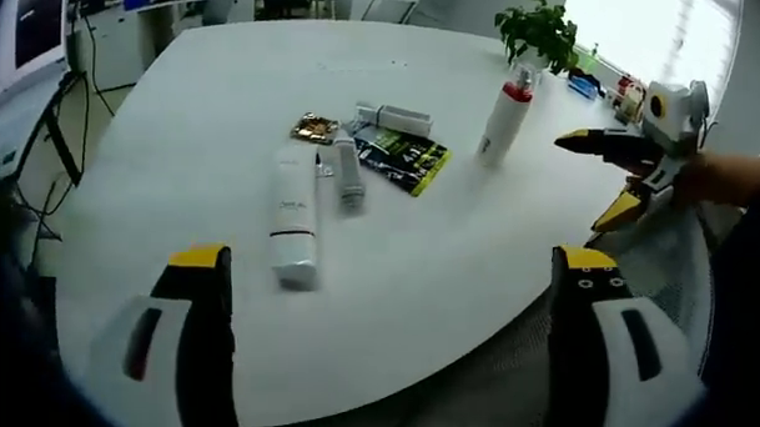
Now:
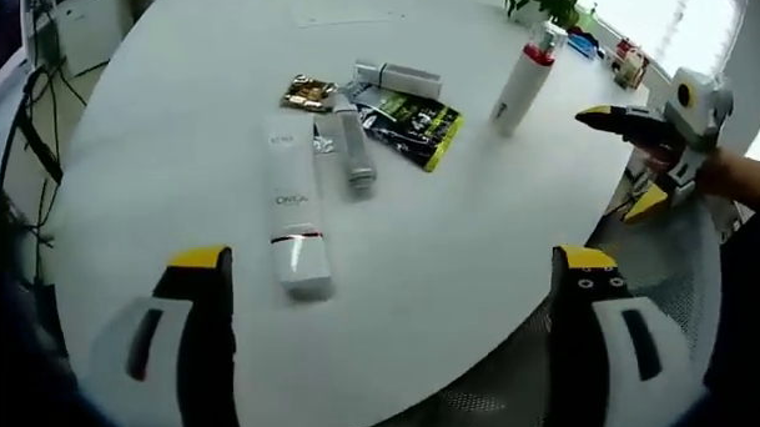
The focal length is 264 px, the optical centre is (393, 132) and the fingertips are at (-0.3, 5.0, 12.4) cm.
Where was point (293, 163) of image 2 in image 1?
[297, 183]
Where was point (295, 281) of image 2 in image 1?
[286, 266]
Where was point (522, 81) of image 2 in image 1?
[503, 118]
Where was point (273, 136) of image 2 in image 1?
[282, 160]
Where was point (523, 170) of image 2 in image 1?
[505, 197]
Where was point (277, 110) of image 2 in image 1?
[287, 140]
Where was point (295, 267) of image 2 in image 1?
[288, 257]
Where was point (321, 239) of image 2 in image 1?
[315, 238]
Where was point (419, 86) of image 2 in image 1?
[412, 125]
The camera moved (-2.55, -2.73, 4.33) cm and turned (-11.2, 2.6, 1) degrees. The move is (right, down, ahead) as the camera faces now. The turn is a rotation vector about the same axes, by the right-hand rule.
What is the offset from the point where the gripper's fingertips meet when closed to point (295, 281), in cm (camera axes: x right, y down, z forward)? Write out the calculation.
In image 1: (286, 266)
Lens distortion: significant, but it mostly cancels in the depth
Without the rotation = (286, 266) rotated by (11.2, -2.6, -1) degrees = (282, 210)
Disparity in y = 210 - 281 = -71 px
Pixels from centre = 210 - 132 = 78 px
Depth = (focal length * move down - pixels from centre * move ahead) / disparity = (264 * (-2.73) - 78 * 4.33) / (-71) = (-720.72 - 337.74) / (-71) = -1058.46 / (-71) = 14.9 cm
Right of the camera ~ -6.6 cm
Down from the camera ~ 10.1 cm
Offset = (right, down, depth) - fingertips = (-6.6, 10.1, 14.9) - (-0.3, 5.0, 12.4) = (-6.3, 5.1, 2.5) cm
Between the fingers? no
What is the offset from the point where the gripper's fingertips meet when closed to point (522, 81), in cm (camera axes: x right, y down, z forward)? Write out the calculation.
In image 1: (503, 118)
Lens distortion: too large to triangulate
Depth ~ 30.0 cm
Right of the camera ~ 16.2 cm
Down from the camera ~ -6.4 cm
Offset = (right, down, depth) - fingertips = (16.2, -6.4, 30.0) - (-0.3, 5.0, 12.4) = (16.5, -11.4, 17.6) cm
Between the fingers? no
